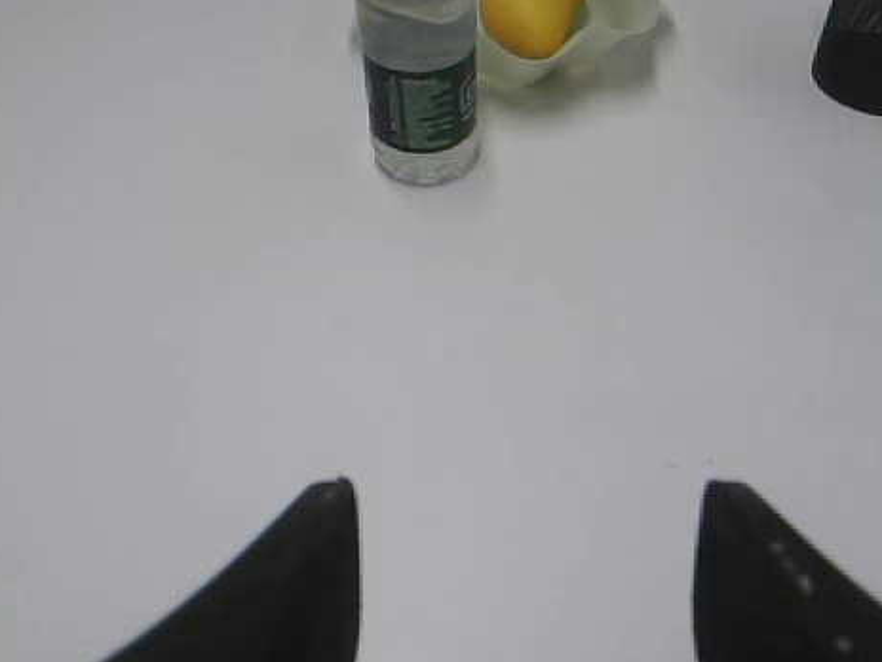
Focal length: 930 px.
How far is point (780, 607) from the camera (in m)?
0.087
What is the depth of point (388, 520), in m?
0.378
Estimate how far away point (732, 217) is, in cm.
50.6
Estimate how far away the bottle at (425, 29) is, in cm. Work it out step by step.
Actual size ≈ 5.7 cm
Edge pixels: (358, 31), (476, 28)
Size in pixels = √((476 − 358)² + (31 − 28)²) = 118 px
Depth = focal length × actual size ÷ size in pixels = 930 × 5.7 ÷ 118 = 44.9 cm
